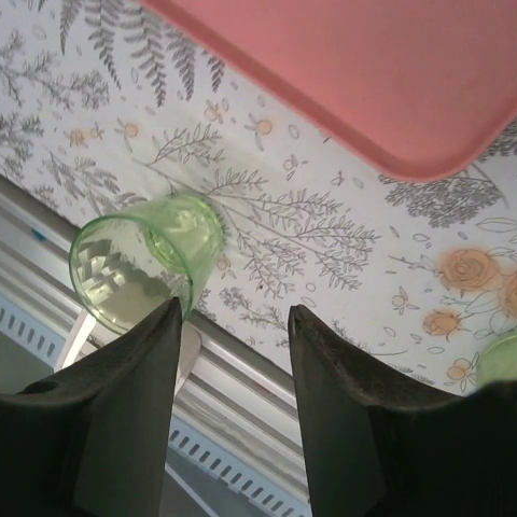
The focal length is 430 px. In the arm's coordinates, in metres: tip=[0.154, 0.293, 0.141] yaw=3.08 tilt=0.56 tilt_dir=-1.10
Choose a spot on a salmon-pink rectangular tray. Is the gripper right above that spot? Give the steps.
Salmon-pink rectangular tray: at (415, 81)
Where the gripper would land: (300, 212)
Offset right in the picture ≈ 0.056 m
Offset up in the picture ≈ 0.076 m
Picture right, in the arm's axes = (cos(yaw), sin(yaw)) = (cos(3.08), sin(3.08)) = (-0.998, 0.062)
Picture up, in the arm's axes = (-sin(yaw), cos(yaw)) = (-0.062, -0.998)
Move = offset right * picture right + offset up * picture up = 0.056 * (-0.998, 0.062) + 0.076 * (-0.062, -0.998) = (-0.061, -0.072) m
Target = tip + move = (0.154, 0.293) + (-0.061, -0.072) = (0.093, 0.221) m
Distance to move = sqrt((-0.061)^2 + (-0.072)^2) = 0.094 m
Lined up (within 0.02 m)? 0.094 >= 0.02, so no
